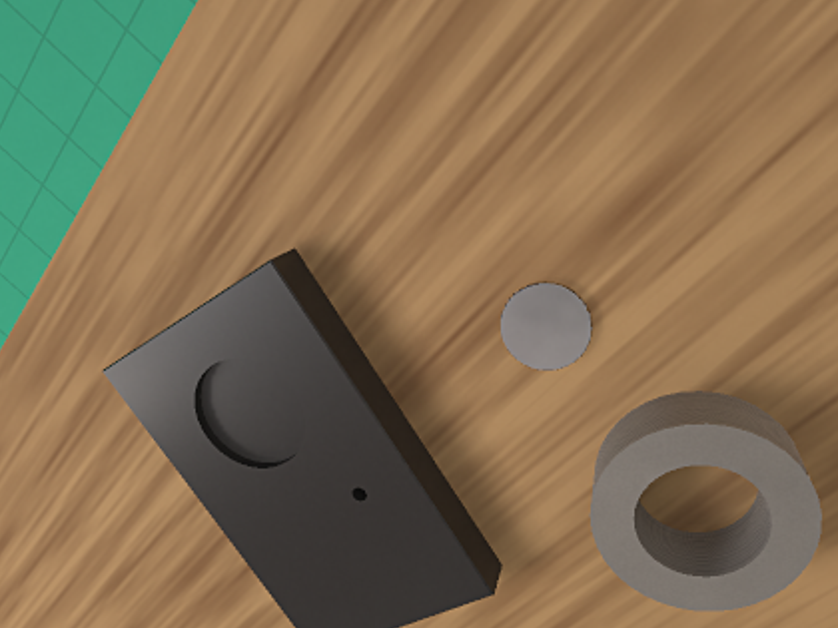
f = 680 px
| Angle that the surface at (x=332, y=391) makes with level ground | 0° |
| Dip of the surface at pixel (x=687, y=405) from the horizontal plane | 90° |
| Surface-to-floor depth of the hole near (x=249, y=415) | 0.3 centimetres |
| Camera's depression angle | 66° |
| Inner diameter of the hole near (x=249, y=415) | 3.4 centimetres |
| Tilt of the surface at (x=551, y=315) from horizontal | 0° |
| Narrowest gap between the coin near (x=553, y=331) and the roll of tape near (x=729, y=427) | 2.0 centimetres |
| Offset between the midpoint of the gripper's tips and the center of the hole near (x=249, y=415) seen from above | 8.1 centimetres |
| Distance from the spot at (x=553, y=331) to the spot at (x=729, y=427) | 4.8 centimetres |
